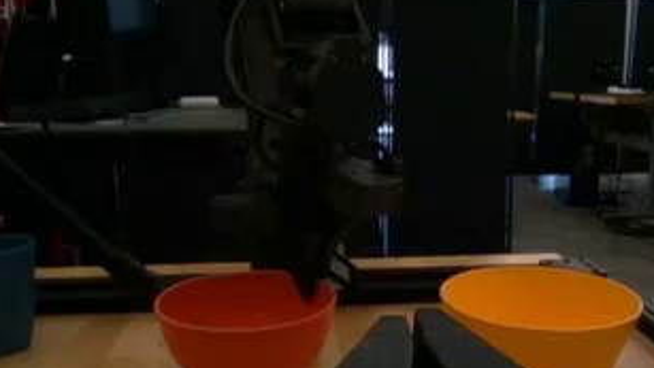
How far is the point at [469, 5] from the point at [595, 145]? Measure in m.
Roughly 2.58 metres
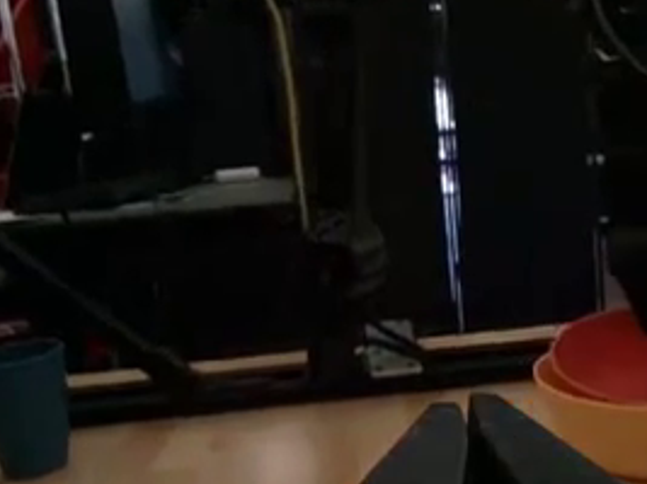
How far is the point at [323, 119] from the point at [127, 32]? Measure in m.
Roughly 0.55 metres
